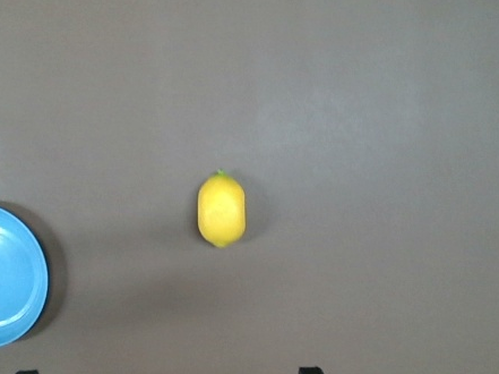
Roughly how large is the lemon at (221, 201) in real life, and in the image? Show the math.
Physical span ~ 9.3 cm
Opposite edges: (221, 171), (221, 247)
Span in pixels = 247 - 171 = 76 px
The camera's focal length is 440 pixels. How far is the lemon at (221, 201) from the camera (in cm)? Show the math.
Depth = focal length * physical span / span in pixels = 440 * 9.3 / 76 = 53.8 cm
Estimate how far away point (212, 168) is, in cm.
56.9
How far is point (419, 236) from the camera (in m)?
0.553
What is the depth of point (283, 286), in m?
0.576
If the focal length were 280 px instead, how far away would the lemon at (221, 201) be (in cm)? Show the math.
Depth = focal length * physical span / span in pixels = 280 * 9.3 / 76 = 34.3 cm
